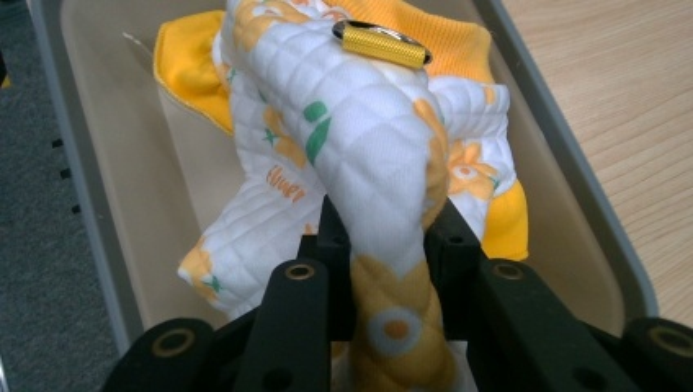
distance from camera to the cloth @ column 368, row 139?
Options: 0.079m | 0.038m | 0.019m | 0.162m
0.079m

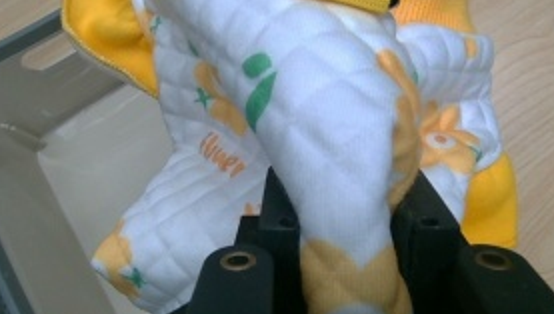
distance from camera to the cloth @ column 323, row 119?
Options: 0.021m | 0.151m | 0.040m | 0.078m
0.078m

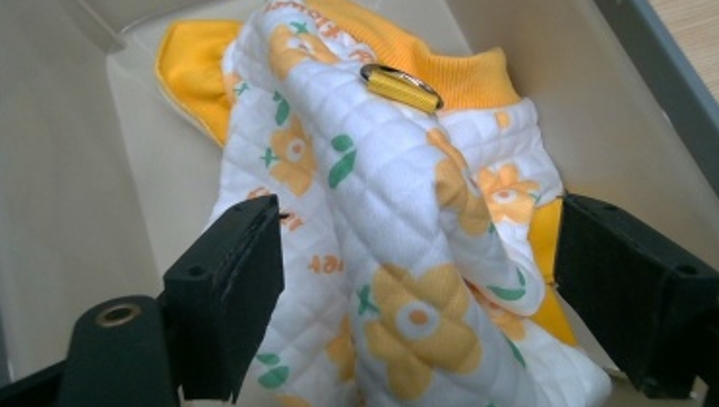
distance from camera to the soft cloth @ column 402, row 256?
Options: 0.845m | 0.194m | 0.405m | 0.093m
0.093m

